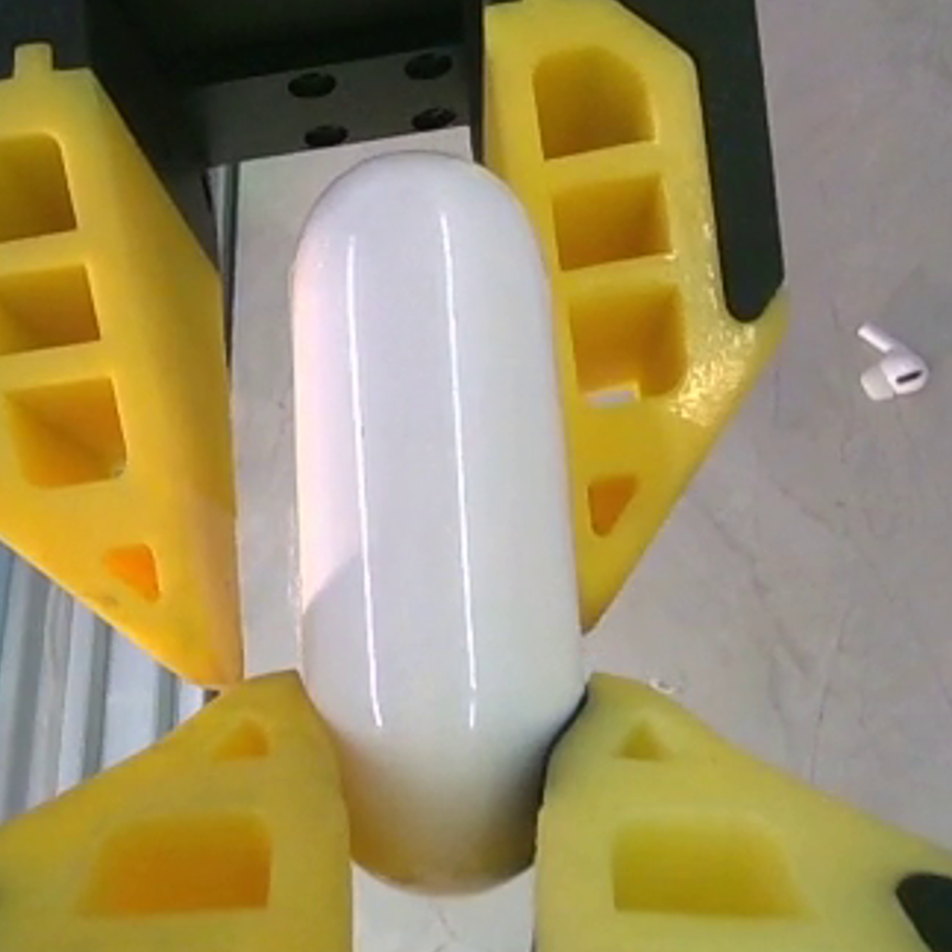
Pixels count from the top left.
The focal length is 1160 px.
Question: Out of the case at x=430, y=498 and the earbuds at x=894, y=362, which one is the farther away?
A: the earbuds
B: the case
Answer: A

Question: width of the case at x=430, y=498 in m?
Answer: 0.021 m

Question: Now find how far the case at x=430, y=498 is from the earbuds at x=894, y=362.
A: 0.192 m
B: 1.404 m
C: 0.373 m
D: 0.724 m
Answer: C

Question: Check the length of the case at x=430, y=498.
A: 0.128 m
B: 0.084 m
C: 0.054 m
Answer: C

